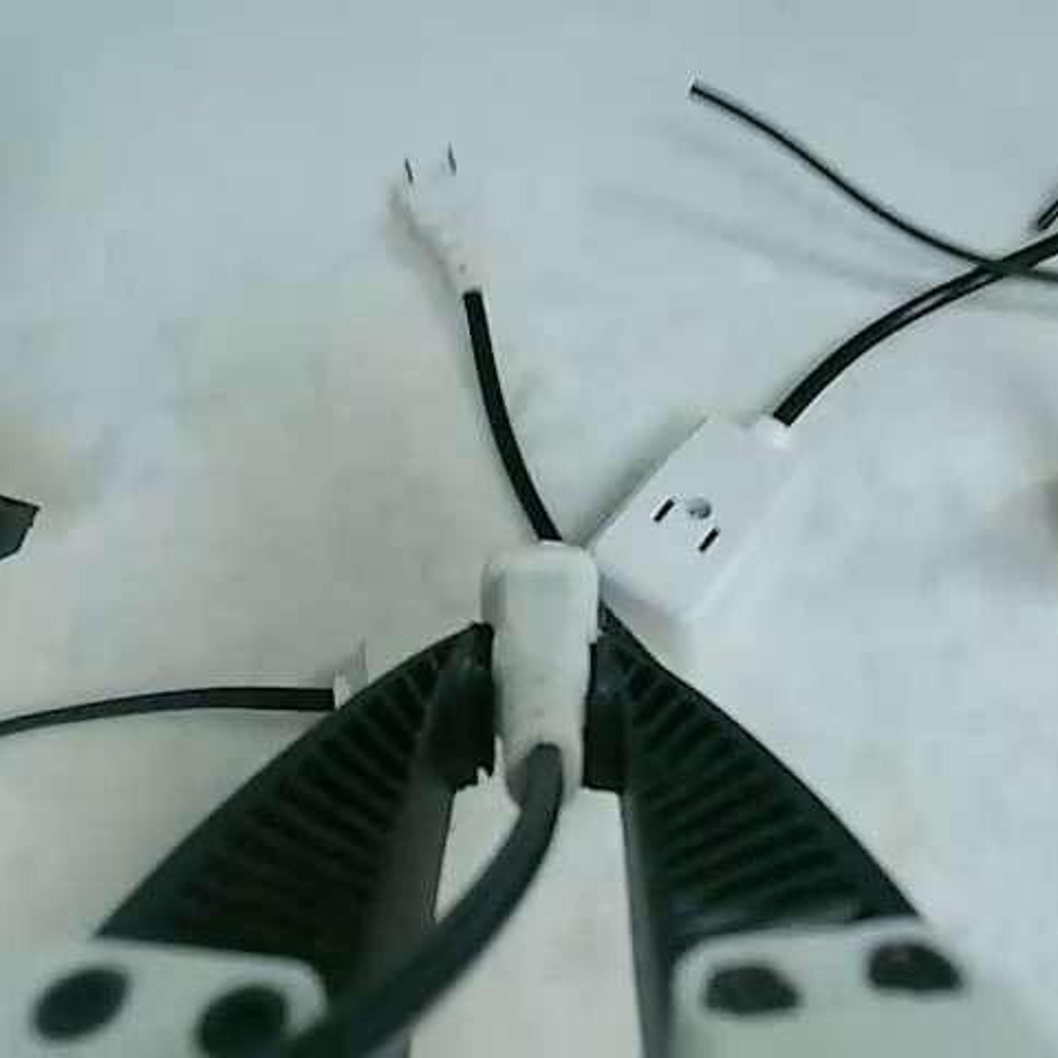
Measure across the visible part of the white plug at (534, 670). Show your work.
Physical size ~ 1.2 cm
Edges: (492, 670), (589, 670)
Size in the image = 589 - 492 = 97 px
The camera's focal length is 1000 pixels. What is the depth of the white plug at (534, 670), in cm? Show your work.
Depth = focal length * physical size / size in the image = 1000 * 1.2 / 97 = 12.4 cm
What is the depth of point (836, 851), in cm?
9.2
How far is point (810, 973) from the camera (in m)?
0.076
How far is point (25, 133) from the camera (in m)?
0.338
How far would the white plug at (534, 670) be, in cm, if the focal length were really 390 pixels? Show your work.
Depth = focal length * physical size / size in the image = 390 * 1.2 / 97 = 4.8 cm
